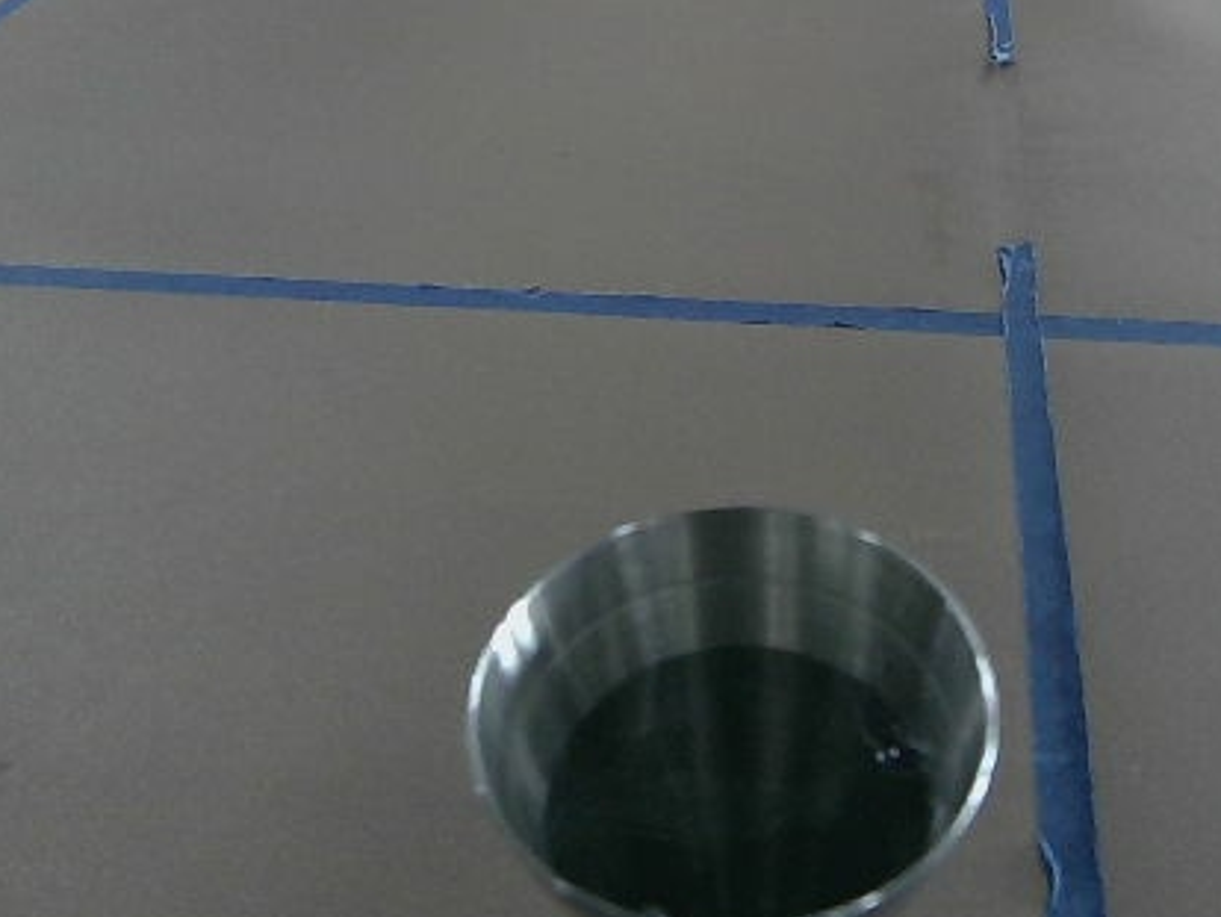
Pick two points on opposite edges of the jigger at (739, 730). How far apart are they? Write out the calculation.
Actual size: about 5.0 cm
Edges: (566, 904), (910, 560)
Size in pixels = sqrt((910 - 566)^2 + (904 - 560)^2) = 486 px
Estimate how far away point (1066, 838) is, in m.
0.240
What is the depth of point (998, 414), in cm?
33.5
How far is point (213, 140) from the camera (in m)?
0.464
